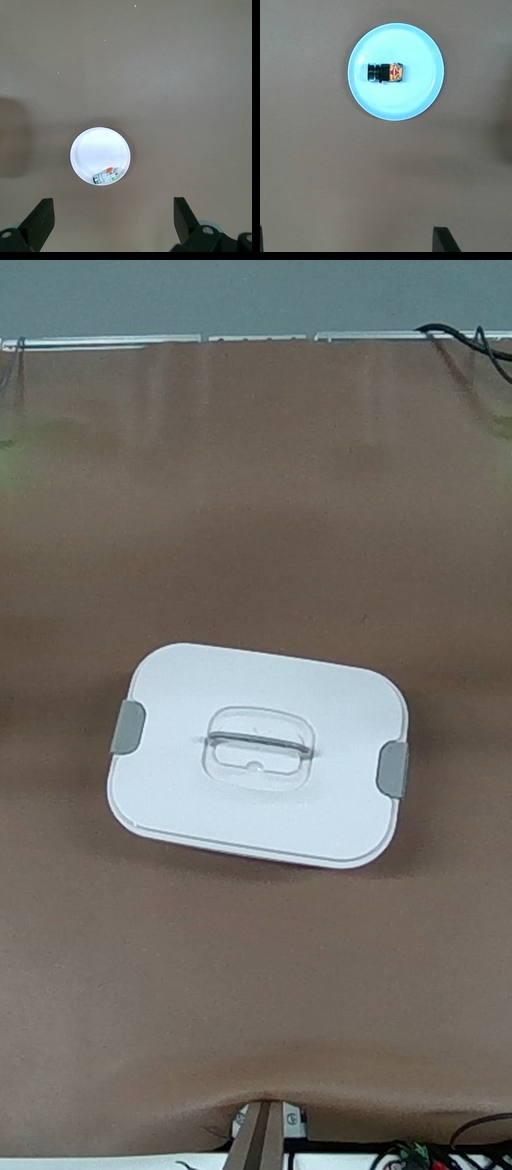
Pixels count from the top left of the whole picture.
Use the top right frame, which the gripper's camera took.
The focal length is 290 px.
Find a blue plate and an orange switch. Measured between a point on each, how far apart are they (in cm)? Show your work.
Blue plate: at (417, 94), depth ≈ 57.8 cm
Orange switch: at (386, 72), depth ≈ 55.3 cm
Gap in the image plane ≈ 7.5 cm
Depth gap = 57.8 − 55.3 = 2.5 cm
Distance = √(gap in the image plane² + depth gap²) = √(7.5² + 2.5²) = 7.9 cm
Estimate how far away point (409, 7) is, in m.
0.552
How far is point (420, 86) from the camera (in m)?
0.574
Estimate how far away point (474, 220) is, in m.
0.633
